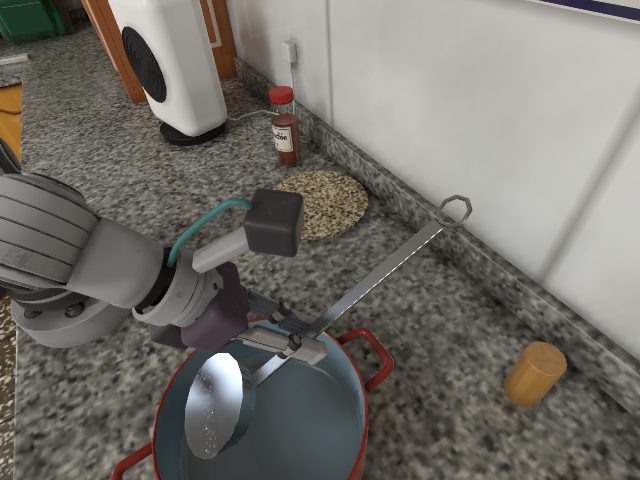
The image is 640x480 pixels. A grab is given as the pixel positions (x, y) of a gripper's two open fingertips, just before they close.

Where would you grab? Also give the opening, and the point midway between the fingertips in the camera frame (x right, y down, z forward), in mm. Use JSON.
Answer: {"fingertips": [[509, 352], [564, 391]], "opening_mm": 62, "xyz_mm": [239, 146, 412]}

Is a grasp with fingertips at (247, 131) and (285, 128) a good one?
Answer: No

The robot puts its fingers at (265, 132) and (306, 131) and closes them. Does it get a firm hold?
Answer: Yes

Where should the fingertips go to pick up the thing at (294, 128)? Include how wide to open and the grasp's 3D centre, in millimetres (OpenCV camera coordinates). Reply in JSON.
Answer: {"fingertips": [[268, 134], [303, 129]], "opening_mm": 76, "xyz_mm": [-72, -230, 790]}

